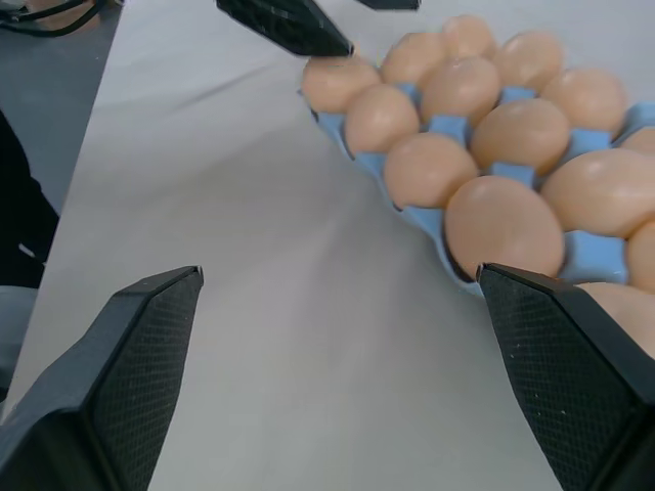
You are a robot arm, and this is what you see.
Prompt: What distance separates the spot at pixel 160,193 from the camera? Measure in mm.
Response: 247 millimetres

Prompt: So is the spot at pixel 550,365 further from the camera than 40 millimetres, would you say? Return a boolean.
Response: true

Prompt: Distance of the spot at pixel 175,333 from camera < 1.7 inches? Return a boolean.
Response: false

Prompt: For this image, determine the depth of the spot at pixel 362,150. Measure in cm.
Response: 20.8 centimetres

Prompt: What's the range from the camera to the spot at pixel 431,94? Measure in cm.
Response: 21.3 centimetres

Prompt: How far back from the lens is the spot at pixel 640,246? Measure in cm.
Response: 13.9 centimetres

